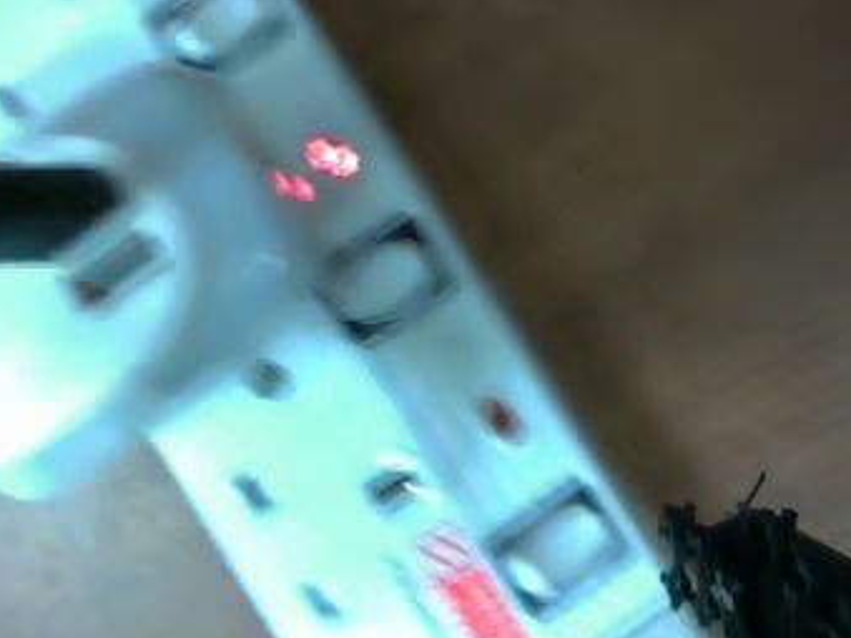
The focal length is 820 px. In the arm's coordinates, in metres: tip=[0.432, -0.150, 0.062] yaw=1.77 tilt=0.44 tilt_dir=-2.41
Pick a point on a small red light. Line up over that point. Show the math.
Small red light: pixel (335, 164)
Where the gripper would land: (391, 437)
Offset right in the image ~ -0.011 m
Offset up in the image ~ 0.047 m
Image right, in the arm's axes = (cos(yaw), sin(yaw)) = (cos(1.77), sin(1.77)) = (-0.198, 0.980)
Image up, in the arm's axes = (-sin(yaw), cos(yaw)) = (-0.980, -0.198)
Move = offset right * image right + offset up * image up = -0.011 * (-0.198, 0.980) + 0.047 * (-0.980, -0.198) = (-0.044, -0.020) m
Goal = tip + move = (0.432, -0.150) + (-0.044, -0.020) = (0.388, -0.170) m
Distance to move = sqrt((-0.044)**2 + (-0.020)**2) = 0.048 m
Lined up already (within 0.02 m)? 0.048 >= 0.02, so no
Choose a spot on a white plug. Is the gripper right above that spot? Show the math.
White plug: pixel (48, 342)
Where the gripper would land: (391, 437)
Offset right in the image ~ -0.046 m
Offset up in the image ~ 0.019 m
Image right, in the arm's axes = (cos(yaw), sin(yaw)) = (cos(1.77), sin(1.77)) = (-0.198, 0.980)
Image up, in the arm's axes = (-sin(yaw), cos(yaw)) = (-0.980, -0.198)
Move = offset right * image right + offset up * image up = -0.046 * (-0.198, 0.980) + 0.019 * (-0.980, -0.198) = (-0.010, -0.049) m
Goal = tip + move = (0.432, -0.150) + (-0.010, -0.049) = (0.422, -0.199) m
Distance to move = sqrt((-0.010)**2 + (-0.049)**2) = 0.050 m
Lined up (within 0.02 m)? 0.050 >= 0.02, so no
